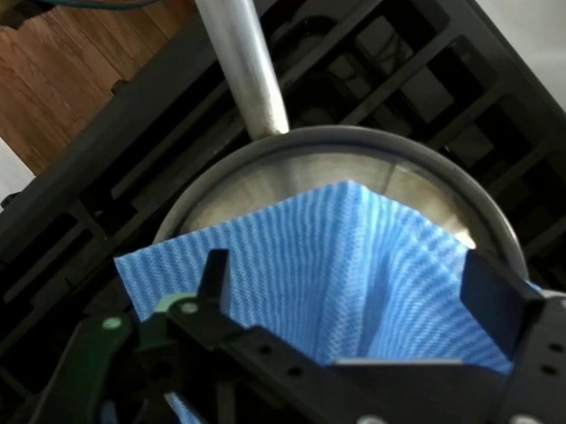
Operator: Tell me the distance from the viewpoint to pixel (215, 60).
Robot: 30.1 centimeters
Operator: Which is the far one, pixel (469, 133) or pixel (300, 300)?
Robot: pixel (469, 133)
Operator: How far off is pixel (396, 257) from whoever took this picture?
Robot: 17.7 centimeters
